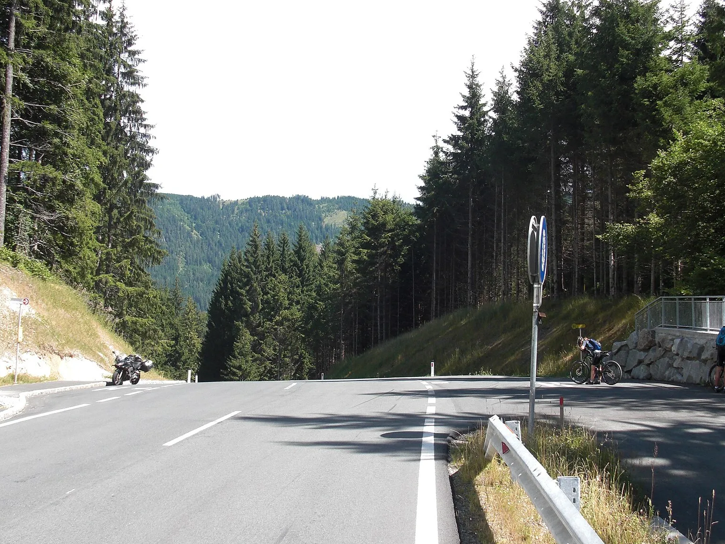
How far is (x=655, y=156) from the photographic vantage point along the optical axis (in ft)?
96.1

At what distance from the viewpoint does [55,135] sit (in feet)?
104

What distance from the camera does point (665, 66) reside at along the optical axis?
93.8 ft

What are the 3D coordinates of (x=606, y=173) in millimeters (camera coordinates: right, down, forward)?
(12114, -4861, 34982)

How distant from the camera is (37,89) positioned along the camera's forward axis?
3135 centimetres

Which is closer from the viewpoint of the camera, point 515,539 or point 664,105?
point 515,539

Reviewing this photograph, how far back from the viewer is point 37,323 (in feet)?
89.7

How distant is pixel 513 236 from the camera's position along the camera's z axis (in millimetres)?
51212

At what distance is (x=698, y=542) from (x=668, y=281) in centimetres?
2973

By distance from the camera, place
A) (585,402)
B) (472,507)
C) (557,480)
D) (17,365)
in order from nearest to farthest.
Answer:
(557,480) → (472,507) → (585,402) → (17,365)

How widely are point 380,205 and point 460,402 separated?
5251 cm

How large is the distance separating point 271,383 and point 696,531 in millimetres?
17665

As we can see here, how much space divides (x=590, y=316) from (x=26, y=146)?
86.3 feet

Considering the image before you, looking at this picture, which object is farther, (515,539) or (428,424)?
(428,424)

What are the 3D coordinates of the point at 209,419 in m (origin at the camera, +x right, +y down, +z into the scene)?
(-2.63, 2.55, 12.30)

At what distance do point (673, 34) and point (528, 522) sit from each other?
28269mm

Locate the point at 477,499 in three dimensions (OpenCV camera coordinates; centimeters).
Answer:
(109, 215, 674)

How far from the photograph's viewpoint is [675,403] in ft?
48.2

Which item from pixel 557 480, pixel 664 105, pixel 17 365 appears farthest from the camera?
pixel 664 105

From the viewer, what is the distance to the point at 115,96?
41.5 meters

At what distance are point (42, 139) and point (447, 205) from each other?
3196cm

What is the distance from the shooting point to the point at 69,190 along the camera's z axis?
32.5 metres

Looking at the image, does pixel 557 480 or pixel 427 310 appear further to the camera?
pixel 427 310
